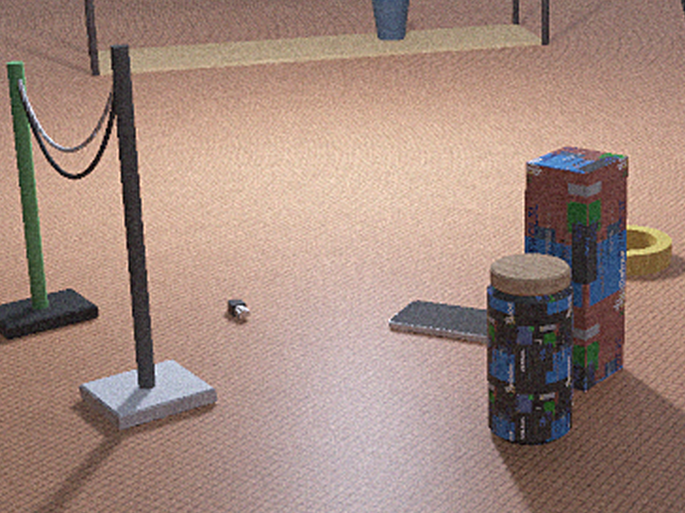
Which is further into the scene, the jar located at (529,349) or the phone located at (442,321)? The phone.
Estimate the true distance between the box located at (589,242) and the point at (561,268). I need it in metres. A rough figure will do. About 0.1 metres.
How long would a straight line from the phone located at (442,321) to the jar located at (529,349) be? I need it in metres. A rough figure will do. About 0.3 metres.
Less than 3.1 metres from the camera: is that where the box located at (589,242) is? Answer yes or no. Yes.
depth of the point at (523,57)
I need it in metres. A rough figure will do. About 2.8 metres.
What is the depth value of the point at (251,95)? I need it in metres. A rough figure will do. About 2.5 metres.
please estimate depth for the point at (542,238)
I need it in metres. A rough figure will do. About 1.3 metres.
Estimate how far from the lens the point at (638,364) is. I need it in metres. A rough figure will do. About 1.4 metres.
